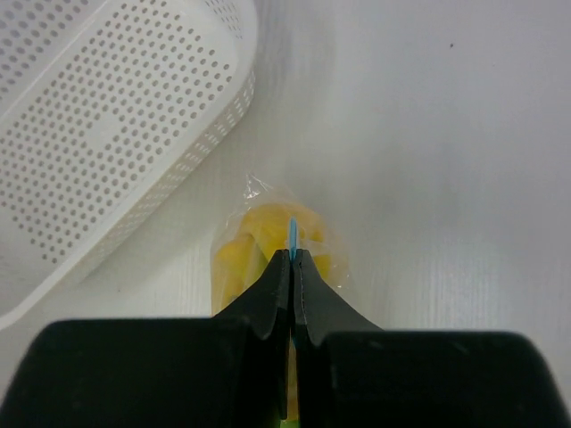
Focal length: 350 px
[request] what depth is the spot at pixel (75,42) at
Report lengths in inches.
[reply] Roughly 14.0 in from the viewpoint.
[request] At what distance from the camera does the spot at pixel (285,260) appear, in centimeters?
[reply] Close to 13.0 cm.
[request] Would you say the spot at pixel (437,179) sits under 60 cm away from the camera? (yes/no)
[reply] Yes
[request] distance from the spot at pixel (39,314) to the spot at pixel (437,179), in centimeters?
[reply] Estimated: 40.6 cm.
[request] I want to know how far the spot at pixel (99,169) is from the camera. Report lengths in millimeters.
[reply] Roughly 344 mm.
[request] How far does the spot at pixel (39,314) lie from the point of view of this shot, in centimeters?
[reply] The camera is 35.2 cm from the spot at pixel (39,314).
